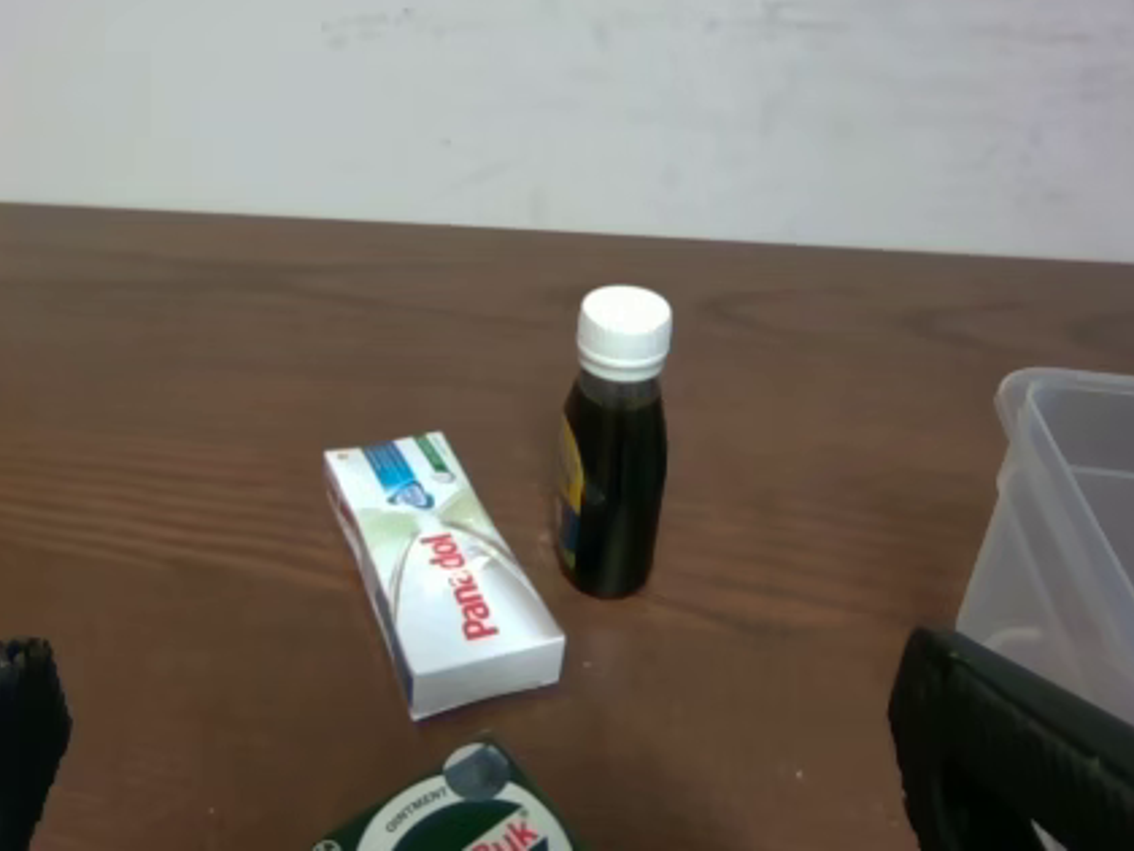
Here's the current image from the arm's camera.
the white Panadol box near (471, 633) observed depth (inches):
11
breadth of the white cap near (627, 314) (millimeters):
28
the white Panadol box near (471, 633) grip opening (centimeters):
5
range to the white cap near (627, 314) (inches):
11
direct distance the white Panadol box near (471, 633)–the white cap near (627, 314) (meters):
0.11
